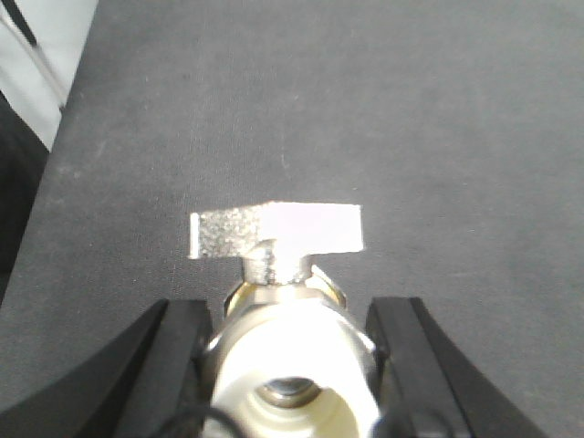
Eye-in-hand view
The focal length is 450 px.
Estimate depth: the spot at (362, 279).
0.382 meters
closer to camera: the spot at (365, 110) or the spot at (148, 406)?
the spot at (148, 406)
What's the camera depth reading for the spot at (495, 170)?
0.445 meters
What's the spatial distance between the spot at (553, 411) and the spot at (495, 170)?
0.217 meters
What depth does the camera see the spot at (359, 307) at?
0.365 meters
